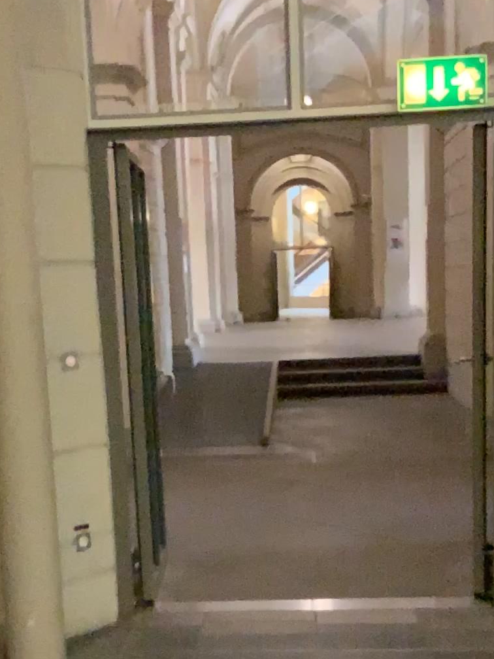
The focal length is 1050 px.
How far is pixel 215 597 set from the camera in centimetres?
484

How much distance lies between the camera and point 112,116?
470 cm

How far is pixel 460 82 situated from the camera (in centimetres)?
456

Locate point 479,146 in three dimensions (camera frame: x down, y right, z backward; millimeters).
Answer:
(-787, 1008, -4646)

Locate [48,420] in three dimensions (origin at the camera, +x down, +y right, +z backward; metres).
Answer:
(0.34, -0.74, -3.88)

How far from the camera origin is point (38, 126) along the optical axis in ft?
12.4

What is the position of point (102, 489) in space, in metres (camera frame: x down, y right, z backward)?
(0.70, -0.63, -4.54)

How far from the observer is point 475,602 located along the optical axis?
4582 millimetres

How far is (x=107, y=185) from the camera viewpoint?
183 inches

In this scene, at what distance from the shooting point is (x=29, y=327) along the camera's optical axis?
372 cm

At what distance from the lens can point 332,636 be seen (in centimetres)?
429

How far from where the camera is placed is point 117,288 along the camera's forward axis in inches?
186
